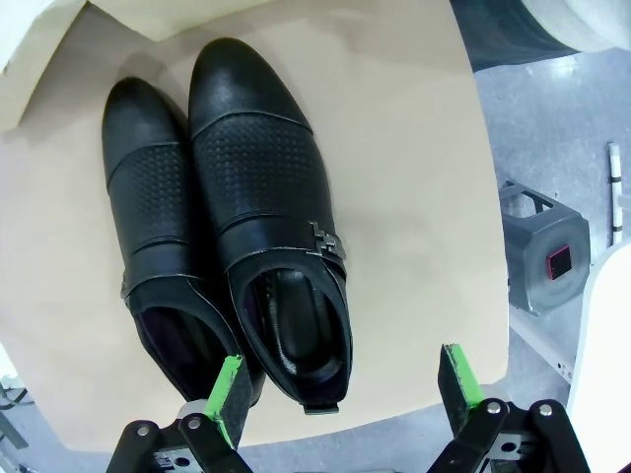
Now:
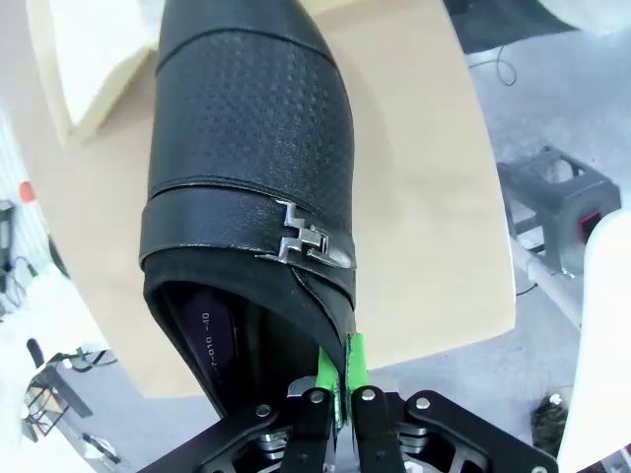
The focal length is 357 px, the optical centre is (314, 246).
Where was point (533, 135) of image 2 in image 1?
[495, 169]
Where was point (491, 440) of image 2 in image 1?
on the gripper
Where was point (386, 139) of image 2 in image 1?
[370, 146]
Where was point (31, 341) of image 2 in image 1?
out of view
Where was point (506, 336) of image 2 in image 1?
hidden
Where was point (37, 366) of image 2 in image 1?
out of view
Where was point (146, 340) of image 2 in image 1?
[64, 385]
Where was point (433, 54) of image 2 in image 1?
[431, 47]
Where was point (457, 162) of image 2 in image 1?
[454, 179]
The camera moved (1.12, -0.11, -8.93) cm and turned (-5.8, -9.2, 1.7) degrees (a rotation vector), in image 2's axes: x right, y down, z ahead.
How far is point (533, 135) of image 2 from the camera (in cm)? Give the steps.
Match in image 1: (495, 169)
Lens distortion: too large to triangulate
Estimated depth: about 106.1 cm
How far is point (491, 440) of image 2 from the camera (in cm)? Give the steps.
Match in image 1: it moves with the camera, so can't triangulate
Estimated depth: about 7.4 cm
